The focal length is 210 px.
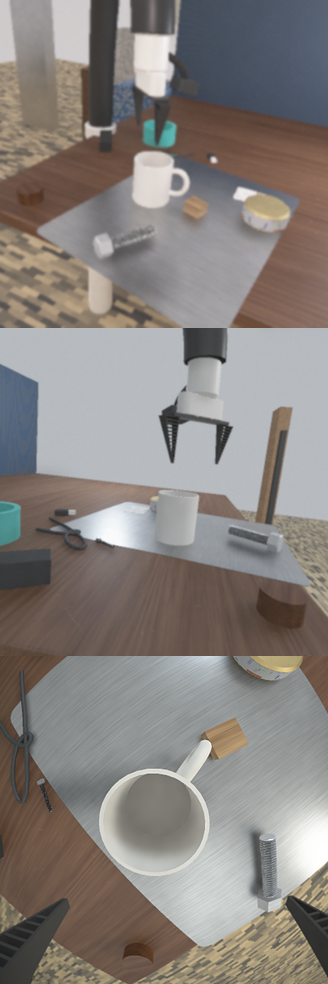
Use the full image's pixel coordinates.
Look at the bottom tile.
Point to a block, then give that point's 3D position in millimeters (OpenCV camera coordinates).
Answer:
(225, 739), at (58, -78, 182)

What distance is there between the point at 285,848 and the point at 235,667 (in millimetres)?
230

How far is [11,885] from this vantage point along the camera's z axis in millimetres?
255

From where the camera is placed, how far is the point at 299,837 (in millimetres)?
229

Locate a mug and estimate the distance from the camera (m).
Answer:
(156, 818), 0.221 m

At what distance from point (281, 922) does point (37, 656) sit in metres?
1.689

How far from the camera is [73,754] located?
209mm

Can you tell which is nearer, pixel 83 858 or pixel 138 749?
pixel 138 749

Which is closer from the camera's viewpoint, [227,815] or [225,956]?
[227,815]

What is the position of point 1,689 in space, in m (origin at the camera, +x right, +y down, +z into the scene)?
(-0.231, -0.179, 0.185)

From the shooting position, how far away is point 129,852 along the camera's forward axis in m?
0.164

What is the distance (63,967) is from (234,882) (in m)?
1.870

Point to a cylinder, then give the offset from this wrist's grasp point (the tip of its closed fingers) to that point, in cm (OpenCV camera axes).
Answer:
[138, 958], offset (-4.6, 15.7, 16.4)

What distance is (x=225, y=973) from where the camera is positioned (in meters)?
1.312

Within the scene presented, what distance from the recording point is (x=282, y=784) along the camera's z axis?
8.42 inches

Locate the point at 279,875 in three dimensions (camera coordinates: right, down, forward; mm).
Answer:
(155, 75, 243)

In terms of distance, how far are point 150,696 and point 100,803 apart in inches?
5.05

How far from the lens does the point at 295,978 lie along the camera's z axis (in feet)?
4.627

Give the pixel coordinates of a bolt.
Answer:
[268, 875]

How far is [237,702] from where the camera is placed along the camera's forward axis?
193 mm
